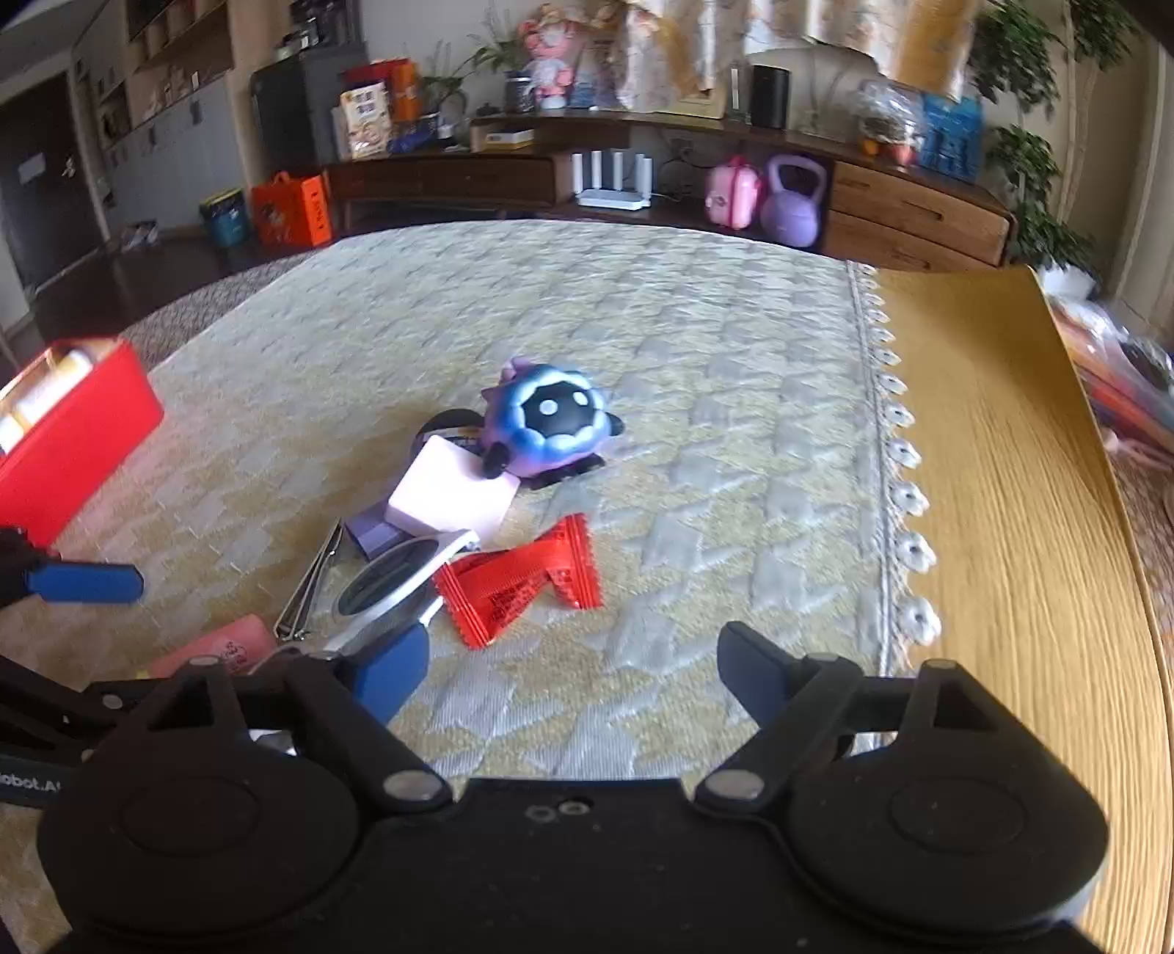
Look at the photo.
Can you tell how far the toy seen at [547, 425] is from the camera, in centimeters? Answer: around 20.6 cm
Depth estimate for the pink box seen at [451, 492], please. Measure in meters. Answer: around 0.205 m
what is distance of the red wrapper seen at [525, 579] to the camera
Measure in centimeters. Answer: around 18.1 cm
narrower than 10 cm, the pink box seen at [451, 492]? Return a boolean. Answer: true
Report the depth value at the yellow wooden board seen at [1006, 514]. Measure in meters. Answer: around 0.216 m
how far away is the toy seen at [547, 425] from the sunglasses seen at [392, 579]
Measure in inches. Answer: around 3.2 in
